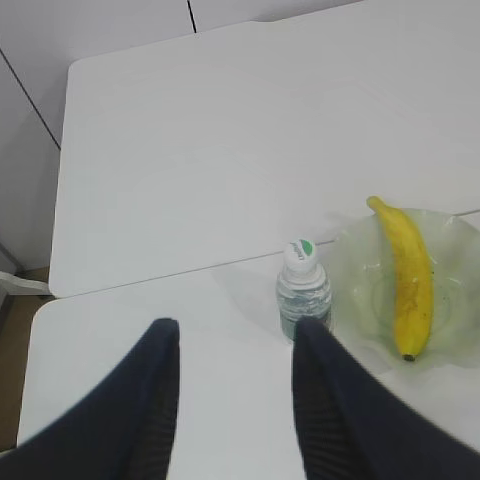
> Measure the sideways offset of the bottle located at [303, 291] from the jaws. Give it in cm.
right 7.4
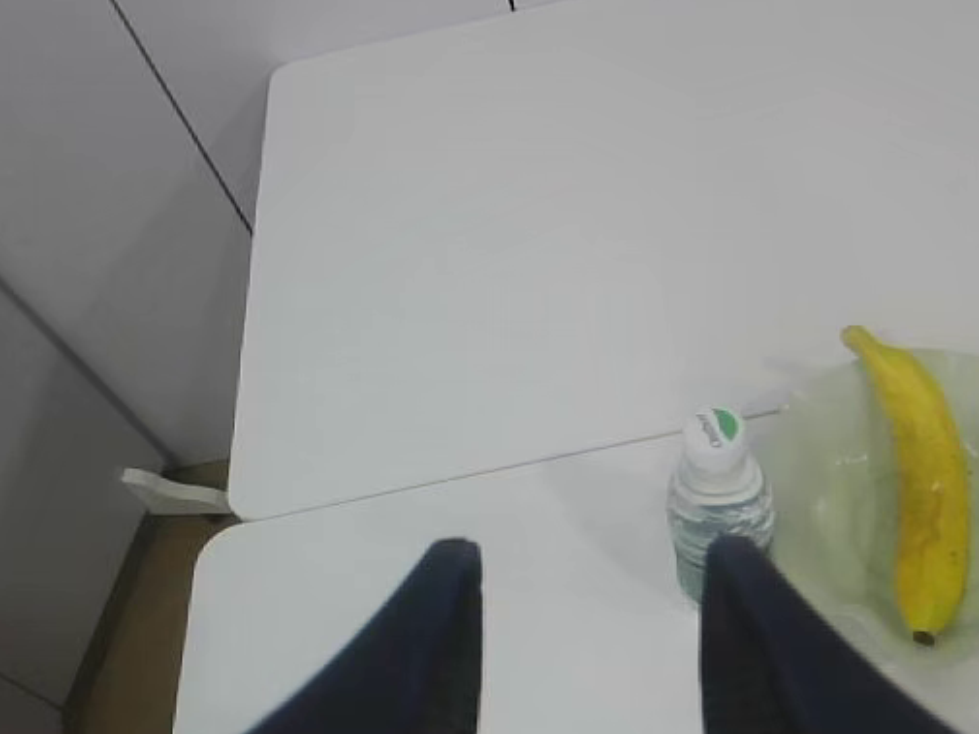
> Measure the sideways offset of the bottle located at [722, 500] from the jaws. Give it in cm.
right 7.4
